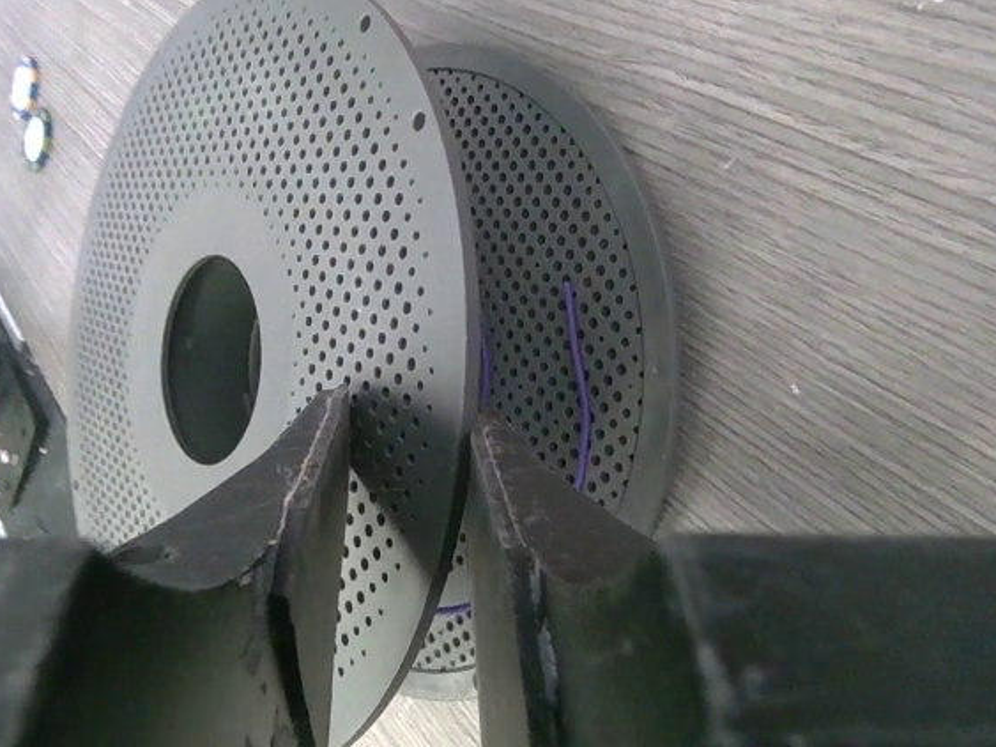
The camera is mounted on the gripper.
The dark grey disc spool at column 276, row 285: left or right of the hand?
left

How much more forward travel do the fingers need to be level with the dark grey disc spool at column 276, row 285?
approximately 3.4 centimeters

